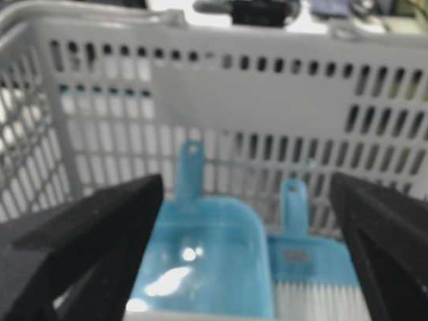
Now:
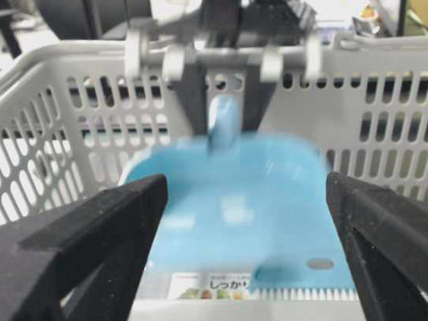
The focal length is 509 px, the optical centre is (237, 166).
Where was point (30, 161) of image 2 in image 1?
[7, 127]
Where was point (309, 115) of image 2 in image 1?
[297, 102]
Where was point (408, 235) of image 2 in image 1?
on the gripper
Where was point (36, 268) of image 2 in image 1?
on the gripper
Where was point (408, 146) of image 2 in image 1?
[392, 141]
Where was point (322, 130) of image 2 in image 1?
[308, 118]
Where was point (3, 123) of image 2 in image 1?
out of view
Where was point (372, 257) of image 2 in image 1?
on the gripper
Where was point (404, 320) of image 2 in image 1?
on the gripper
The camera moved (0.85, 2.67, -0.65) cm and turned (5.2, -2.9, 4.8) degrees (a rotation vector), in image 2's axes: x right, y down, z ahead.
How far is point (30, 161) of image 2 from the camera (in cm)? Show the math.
Match in image 1: (7, 127)
Lens distortion: small
Corrected for the turn = (7, 127) rotated by (-5.2, 2.9, -4.8) degrees = (37, 191)
Shift in y = 191 - 161 = 30 px
Pixels from centre = 191 - 166 = 25 px
Depth = (focal length × move down - pixels from centre × move ahead) / shift = (509 × 2.67 - 25 × (-0.65)) / 30 = (1359.03 - (-16.25)) / 30 = 1375.28 / 30 = 45.8 cm
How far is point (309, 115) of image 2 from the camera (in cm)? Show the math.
Match in image 1: (297, 102)
Lens distortion: small
Corrected for the turn = (297, 102) rotated by (-5.2, 2.9, -4.8) degrees = (319, 142)
Shift in y = 142 - 115 = 27 px
Pixels from centre = 142 - 166 = -24 px
Depth = (focal length × move down - pixels from centre × move ahead) / shift = (509 × 2.67 - (-24) × (-0.65)) / 27 = (1359.03 - 15.6) / 27 = 1343.43 / 27 = 49.8 cm
